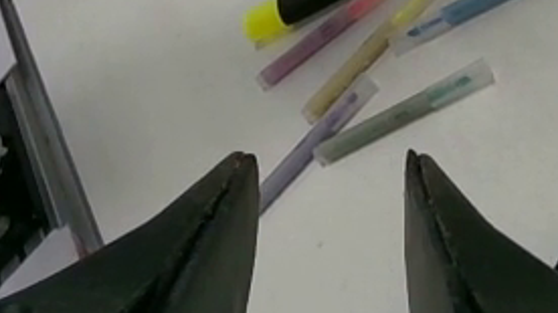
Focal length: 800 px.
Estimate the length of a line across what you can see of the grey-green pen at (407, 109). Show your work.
True size: about 11.9 cm
Endpoints: (315, 156), (490, 69)
Size in the image = sqrt((490 - 315)^2 + (156 - 69)^2) = 195 px
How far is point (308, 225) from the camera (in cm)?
46.8
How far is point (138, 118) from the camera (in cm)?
61.6
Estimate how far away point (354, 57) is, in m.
0.498
